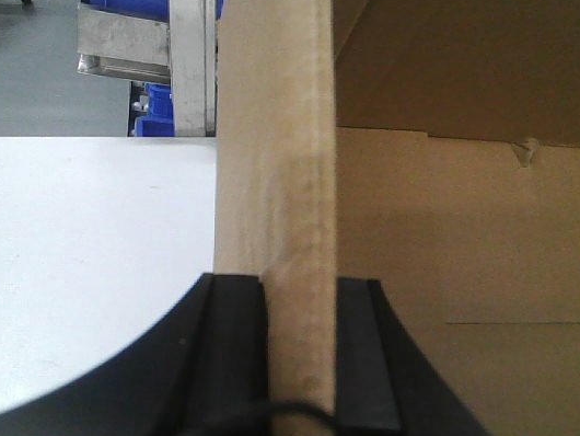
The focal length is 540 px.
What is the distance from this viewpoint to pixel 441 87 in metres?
0.331

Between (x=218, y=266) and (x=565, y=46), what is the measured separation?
22.1 cm

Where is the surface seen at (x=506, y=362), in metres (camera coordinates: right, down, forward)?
(0.137, 0.091, 0.352)

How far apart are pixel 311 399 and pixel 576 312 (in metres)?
0.366

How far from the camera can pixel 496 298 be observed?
1.239ft

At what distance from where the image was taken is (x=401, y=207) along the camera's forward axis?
37.9cm

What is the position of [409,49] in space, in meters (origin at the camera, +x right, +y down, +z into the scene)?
(0.064, -0.091, 0.288)

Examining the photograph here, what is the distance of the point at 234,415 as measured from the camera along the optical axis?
7.8cm

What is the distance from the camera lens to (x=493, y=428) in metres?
0.321

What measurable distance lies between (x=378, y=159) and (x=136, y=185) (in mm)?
472

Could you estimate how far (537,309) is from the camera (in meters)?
0.381

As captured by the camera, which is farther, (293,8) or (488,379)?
(488,379)

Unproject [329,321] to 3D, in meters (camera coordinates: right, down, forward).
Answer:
(0.006, 0.016, 0.084)

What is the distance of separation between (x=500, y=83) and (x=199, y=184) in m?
0.521

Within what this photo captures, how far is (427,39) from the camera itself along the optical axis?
0.919 ft

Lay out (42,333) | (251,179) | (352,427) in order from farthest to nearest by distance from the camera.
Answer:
(42,333) → (251,179) → (352,427)

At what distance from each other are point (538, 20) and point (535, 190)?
0.599ft

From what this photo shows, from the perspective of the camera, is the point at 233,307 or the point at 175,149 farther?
the point at 175,149

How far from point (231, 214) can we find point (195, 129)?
64.0 cm

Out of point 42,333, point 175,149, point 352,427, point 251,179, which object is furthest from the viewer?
point 175,149

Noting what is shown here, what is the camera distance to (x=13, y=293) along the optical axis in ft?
1.957

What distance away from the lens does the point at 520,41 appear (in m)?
0.286
